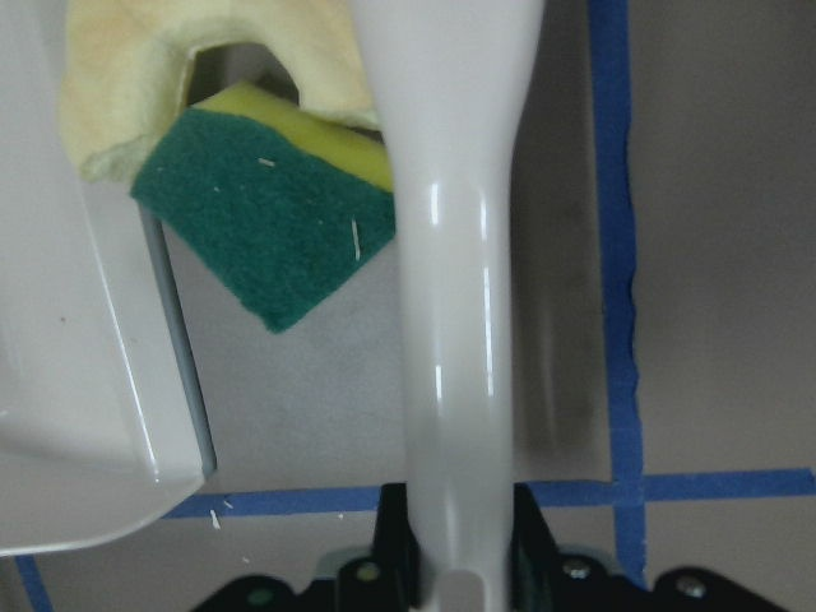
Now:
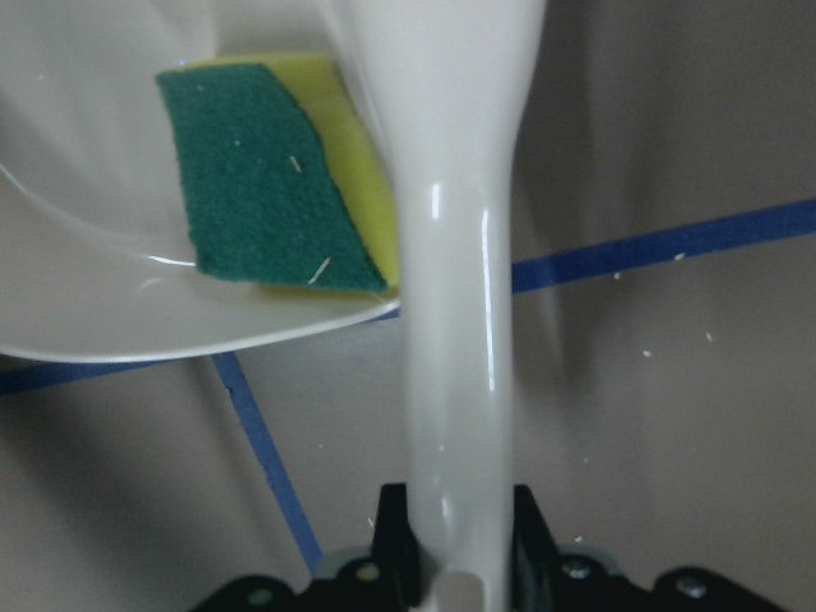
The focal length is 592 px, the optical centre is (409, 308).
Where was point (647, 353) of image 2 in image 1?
hidden
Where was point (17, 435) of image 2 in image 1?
out of view
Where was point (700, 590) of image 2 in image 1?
on the gripper
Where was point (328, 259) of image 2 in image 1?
moved
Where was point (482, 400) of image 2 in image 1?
moved
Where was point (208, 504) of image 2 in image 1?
out of view
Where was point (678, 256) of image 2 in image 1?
hidden
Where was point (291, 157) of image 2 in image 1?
moved
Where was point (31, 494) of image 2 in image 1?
out of view
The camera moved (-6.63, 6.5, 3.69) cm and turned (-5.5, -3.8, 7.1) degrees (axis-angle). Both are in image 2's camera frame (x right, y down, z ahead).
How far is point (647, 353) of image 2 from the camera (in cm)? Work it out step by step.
In image 1: hidden, so can't triangulate
Depth ≈ 19.0 cm
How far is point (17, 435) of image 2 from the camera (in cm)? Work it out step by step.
In image 1: out of view, so can't triangulate
Depth ≈ 25.6 cm
